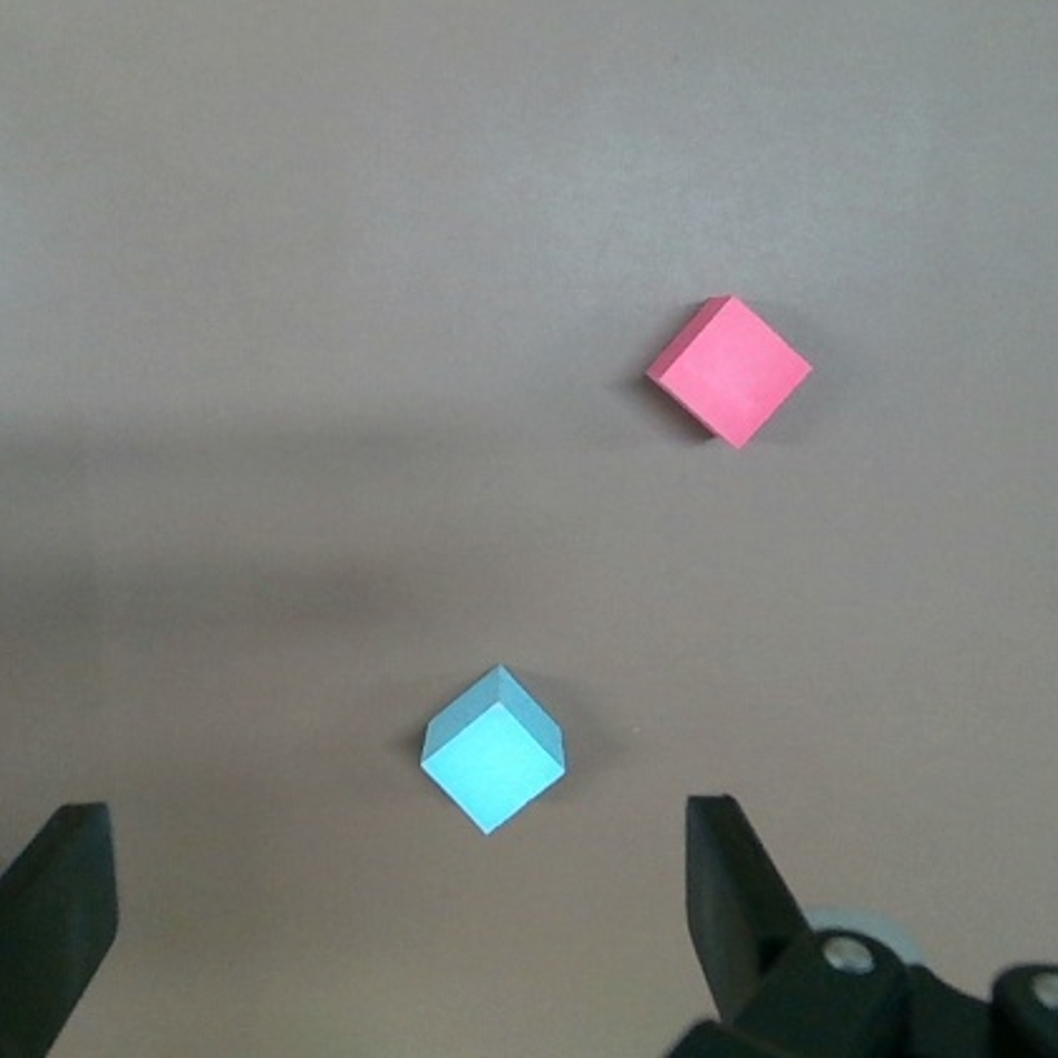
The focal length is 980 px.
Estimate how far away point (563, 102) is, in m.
0.562
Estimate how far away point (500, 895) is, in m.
0.636
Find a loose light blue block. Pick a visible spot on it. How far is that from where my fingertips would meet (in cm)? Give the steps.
Where the fingertips would meet: at (402, 812), depth ~ 16.4 cm
Loose light blue block: at (494, 749), depth ~ 56.0 cm
Forward = object depth - fingertip depth = 56.0 - 16.4 = 39.6 cm
Right of the fingertips ~ 2.7 cm
Down from the fingertips ~ 10.8 cm
Distance = sqrt(forward**2 + right**2 + down**2) = sqrt(39.6**2 + 2.7**2 + 10.8**2) = 41.1 cm
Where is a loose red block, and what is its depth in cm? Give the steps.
Location: (734, 366)
Edge pixels: (690, 413), (769, 324)
Apparent span = sqrt((769 - 690)**2 + (413 - 324)**2) = 119 px
Real span ~ 6.2 cm
Depth = focal length * real span / apparent span = 980 * 6.2 / 119 = 51.1 cm
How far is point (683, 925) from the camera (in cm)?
63.3
